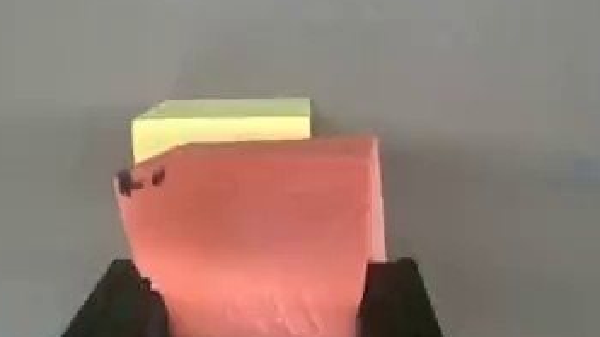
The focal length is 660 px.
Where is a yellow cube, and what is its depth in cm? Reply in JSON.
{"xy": [222, 116], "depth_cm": 23.1}
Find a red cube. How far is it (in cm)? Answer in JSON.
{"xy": [251, 251], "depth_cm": 12.1}
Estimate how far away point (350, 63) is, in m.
0.281
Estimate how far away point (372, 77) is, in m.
0.281
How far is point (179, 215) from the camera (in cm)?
12.5
